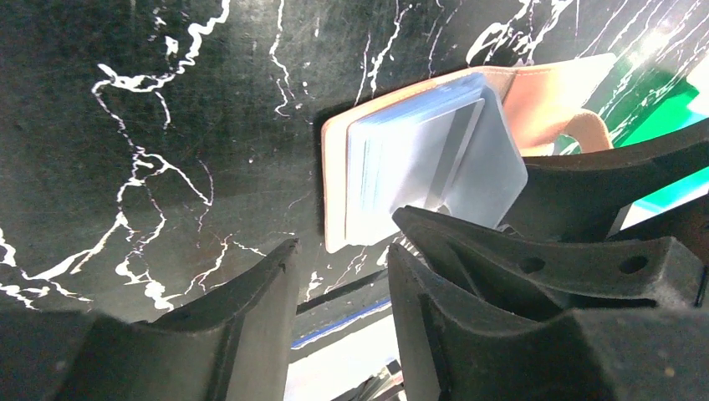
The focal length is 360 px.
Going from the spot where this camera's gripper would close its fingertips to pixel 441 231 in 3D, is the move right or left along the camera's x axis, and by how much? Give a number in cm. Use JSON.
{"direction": "right", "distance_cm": 4.6}

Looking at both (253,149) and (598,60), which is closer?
(253,149)

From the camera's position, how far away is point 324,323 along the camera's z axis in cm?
35.8

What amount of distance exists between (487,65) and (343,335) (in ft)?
1.09

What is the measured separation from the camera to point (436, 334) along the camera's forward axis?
2.73 inches

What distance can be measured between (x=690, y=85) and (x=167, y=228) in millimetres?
471

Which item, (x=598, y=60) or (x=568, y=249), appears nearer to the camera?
(x=568, y=249)

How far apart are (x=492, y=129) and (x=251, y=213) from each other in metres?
0.12

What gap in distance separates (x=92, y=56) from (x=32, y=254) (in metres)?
0.08

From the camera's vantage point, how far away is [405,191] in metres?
0.21

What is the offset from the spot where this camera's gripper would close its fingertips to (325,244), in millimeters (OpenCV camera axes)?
(-12, 8, 80)

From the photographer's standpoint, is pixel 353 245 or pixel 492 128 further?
pixel 353 245

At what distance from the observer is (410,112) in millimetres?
160

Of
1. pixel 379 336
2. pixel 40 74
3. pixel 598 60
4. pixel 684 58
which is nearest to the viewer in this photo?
pixel 40 74

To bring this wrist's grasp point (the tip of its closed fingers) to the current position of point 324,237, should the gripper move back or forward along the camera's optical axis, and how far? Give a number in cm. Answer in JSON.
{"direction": "forward", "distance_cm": 7.2}

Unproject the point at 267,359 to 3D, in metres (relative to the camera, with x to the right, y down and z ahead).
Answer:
(-0.020, 0.039, 0.090)

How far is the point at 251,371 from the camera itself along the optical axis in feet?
0.25

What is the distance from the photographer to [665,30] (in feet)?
0.81

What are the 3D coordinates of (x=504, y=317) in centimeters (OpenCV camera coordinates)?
(3.1, 2.3, 7.2)

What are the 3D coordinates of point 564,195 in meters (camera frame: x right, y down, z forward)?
(0.109, -0.005, 0.180)

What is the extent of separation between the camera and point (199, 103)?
4.52 inches

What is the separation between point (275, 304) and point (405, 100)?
105 millimetres

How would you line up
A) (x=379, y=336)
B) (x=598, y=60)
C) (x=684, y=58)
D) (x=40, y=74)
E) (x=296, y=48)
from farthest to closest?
(x=379, y=336), (x=684, y=58), (x=598, y=60), (x=296, y=48), (x=40, y=74)

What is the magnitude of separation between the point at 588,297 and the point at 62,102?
0.546 ft

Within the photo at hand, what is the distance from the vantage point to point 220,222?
0.537 ft

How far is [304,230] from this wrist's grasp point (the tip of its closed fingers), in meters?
0.06

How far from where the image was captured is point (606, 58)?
0.759 feet
